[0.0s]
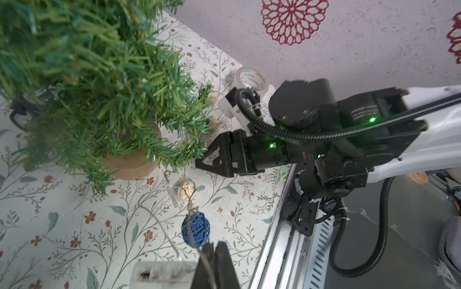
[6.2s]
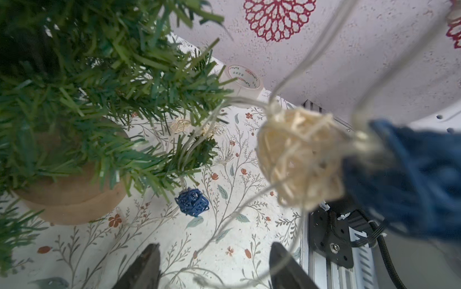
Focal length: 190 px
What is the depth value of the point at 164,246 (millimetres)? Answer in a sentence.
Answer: In this image, the depth of the point at 164,246 is roughly 208 mm.
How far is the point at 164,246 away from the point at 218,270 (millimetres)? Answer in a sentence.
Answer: A string stretched from the point at 164,246 to the point at 218,270 would measure 68 mm.
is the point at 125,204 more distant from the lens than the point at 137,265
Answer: yes
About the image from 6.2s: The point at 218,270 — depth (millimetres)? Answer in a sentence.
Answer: The point at 218,270 lies at roughly 217 mm from the camera.
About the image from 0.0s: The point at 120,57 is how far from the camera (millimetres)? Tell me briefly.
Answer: The point at 120,57 sits 112 mm from the camera.
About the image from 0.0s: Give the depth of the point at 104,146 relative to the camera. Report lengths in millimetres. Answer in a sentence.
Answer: The camera sees the point at 104,146 at a depth of 246 mm.
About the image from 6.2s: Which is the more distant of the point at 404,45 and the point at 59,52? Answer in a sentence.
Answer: Depth comparison of the point at 404,45 and the point at 59,52: the farther is the point at 404,45.
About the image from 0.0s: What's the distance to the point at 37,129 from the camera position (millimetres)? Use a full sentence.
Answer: The distance from the camera to the point at 37,129 comes out to 174 mm.
